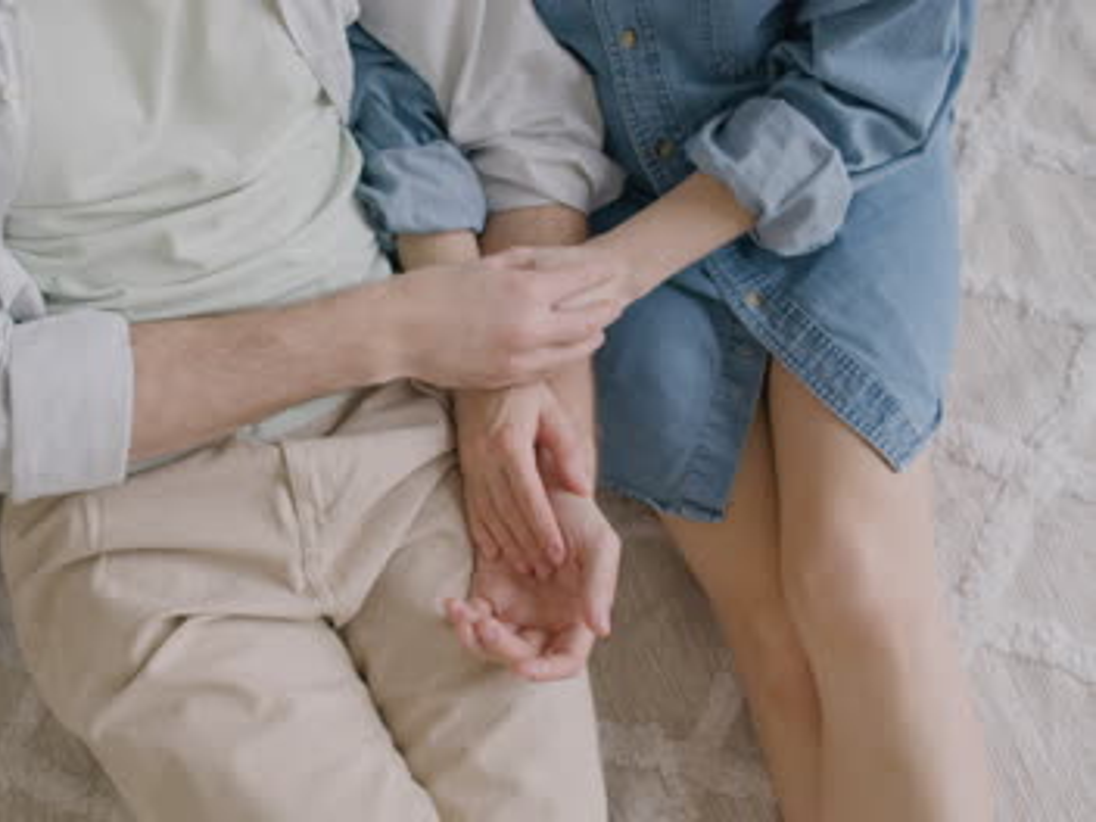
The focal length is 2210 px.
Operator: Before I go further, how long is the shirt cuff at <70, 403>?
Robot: It comes to about 14 centimeters.
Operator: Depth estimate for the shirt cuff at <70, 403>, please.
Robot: Approximately 170 centimeters.
